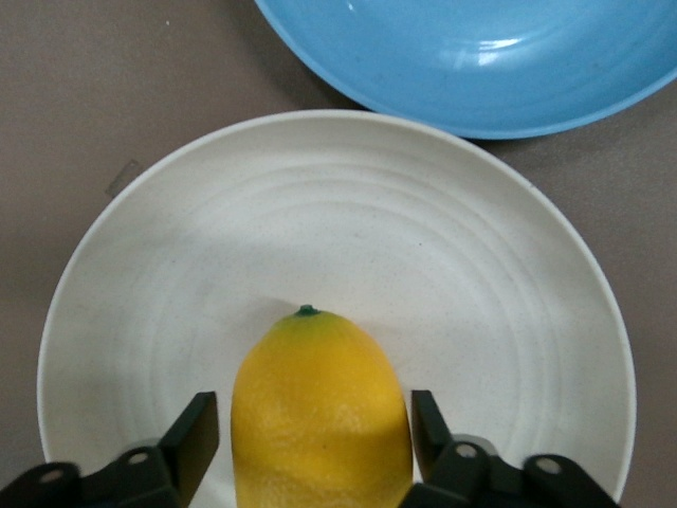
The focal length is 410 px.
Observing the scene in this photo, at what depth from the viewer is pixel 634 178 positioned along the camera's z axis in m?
0.168

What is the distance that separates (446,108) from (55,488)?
6.51 inches

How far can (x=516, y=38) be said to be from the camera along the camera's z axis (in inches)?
6.36

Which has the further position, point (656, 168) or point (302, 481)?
point (656, 168)

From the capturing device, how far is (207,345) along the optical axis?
0.586 ft

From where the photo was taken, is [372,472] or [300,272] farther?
[300,272]

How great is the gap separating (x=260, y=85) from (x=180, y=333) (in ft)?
0.366

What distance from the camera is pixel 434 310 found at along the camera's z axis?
0.171 metres

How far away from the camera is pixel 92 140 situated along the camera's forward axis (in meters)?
0.178

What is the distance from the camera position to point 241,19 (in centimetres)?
16.8

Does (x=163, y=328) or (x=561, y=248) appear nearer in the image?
(x=561, y=248)

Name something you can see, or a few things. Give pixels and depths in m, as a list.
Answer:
- beige plate (509, 295): 0.164 m
- lemon (322, 418): 0.119 m
- blue plate (475, 53): 0.163 m

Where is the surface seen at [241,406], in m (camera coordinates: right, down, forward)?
(-0.031, 0.047, 0.128)

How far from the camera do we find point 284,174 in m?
0.159

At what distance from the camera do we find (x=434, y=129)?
0.138 m

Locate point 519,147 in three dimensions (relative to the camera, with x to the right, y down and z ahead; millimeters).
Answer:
(74, -45, 169)

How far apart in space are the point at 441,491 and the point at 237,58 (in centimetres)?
17.0

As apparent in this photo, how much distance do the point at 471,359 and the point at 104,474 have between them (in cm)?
13.5
